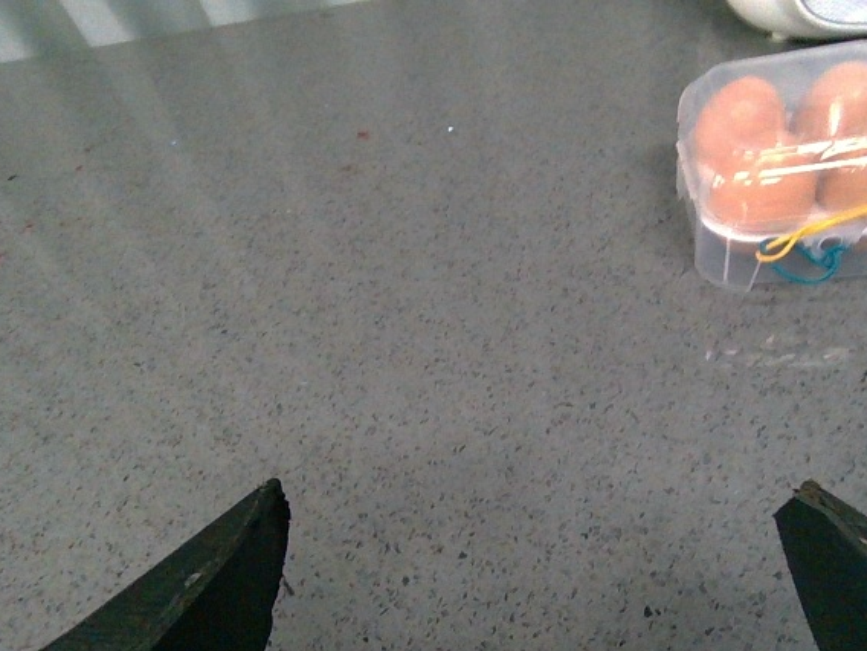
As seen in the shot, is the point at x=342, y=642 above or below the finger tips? below
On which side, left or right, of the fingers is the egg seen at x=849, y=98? right
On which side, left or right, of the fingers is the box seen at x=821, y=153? right
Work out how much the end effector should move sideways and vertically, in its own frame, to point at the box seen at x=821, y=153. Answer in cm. 13.0 centimeters right; 2.5 centimeters up
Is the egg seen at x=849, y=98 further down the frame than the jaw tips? no
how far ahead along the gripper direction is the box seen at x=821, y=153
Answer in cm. 17.7 centimeters
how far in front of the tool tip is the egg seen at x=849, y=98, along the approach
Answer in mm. 214 millimeters
